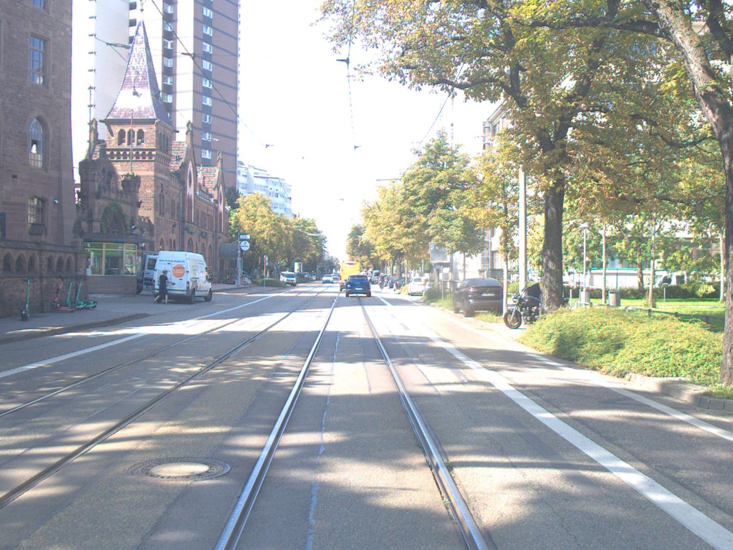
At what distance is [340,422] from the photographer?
8.18 m

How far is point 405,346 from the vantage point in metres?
16.9

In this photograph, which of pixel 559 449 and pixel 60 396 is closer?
pixel 559 449

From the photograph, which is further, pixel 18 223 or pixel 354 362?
pixel 18 223

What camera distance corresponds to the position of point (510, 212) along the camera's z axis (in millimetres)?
30038

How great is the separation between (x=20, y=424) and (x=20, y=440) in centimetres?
77

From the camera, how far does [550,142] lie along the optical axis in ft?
72.6

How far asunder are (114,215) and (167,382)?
1711 inches

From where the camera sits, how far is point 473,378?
1181 centimetres

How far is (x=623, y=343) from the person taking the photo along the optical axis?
1471 centimetres

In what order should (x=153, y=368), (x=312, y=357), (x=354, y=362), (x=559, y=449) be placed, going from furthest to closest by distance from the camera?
(x=312, y=357) → (x=354, y=362) → (x=153, y=368) → (x=559, y=449)

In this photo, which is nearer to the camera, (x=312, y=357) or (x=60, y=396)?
(x=60, y=396)

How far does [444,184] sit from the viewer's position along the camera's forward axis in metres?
49.1

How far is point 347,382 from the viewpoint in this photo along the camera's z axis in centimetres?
1131

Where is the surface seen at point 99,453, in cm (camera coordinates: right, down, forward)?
(-218, 139, 655)

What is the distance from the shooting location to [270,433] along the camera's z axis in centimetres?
764

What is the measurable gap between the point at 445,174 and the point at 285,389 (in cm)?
4042

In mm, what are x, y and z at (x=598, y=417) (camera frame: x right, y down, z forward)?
(2527, 1483, 8707)

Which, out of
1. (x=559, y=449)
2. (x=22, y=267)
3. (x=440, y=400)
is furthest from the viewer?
(x=22, y=267)

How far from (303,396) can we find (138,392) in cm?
208

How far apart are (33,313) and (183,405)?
61.5ft

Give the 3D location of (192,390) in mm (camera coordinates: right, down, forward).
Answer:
(-2212, 1397, 10202)

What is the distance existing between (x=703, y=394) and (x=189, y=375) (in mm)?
7176
